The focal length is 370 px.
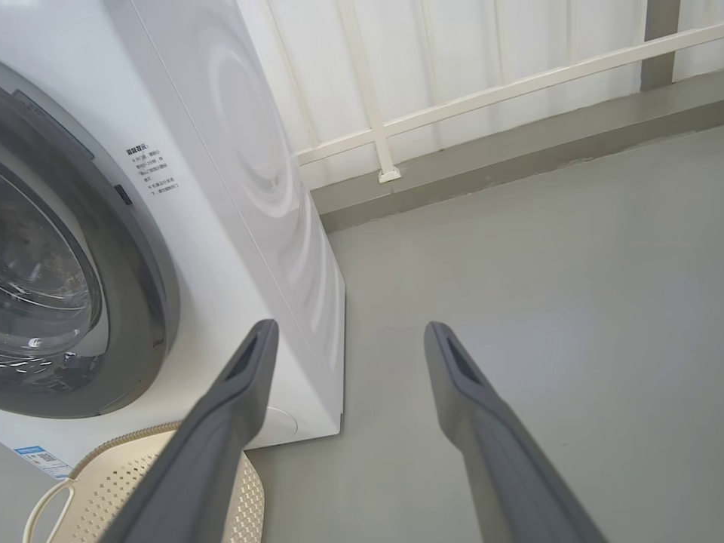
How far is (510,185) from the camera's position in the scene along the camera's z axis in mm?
1096

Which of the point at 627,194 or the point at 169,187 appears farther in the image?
the point at 627,194

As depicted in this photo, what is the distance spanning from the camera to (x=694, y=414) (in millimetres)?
453

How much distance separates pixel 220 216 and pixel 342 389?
1.249 feet

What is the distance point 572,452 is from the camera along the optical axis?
46.0 cm

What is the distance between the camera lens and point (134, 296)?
1.162ft

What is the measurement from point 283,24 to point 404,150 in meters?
0.51

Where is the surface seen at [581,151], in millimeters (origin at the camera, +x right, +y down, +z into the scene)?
(621, -339, 1069)

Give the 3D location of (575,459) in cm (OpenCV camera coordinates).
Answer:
(25.6, 22.6, 45.2)

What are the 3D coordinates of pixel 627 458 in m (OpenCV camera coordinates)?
(0.307, 0.218, 0.436)

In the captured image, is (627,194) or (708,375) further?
(627,194)

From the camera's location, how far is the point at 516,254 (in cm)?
81.8

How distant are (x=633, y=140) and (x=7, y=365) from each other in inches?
57.05

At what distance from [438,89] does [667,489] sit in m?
1.03

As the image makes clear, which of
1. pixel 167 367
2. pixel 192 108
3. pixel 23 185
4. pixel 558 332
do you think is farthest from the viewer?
pixel 558 332

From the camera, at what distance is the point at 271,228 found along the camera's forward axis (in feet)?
1.60

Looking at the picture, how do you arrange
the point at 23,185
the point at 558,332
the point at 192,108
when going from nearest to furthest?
the point at 23,185
the point at 192,108
the point at 558,332

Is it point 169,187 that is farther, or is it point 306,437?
point 306,437

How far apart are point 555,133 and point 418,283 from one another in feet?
2.25

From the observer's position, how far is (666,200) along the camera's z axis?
2.657ft

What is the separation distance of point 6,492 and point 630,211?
1.43m

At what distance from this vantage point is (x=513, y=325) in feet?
2.16

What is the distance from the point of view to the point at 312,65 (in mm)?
1017
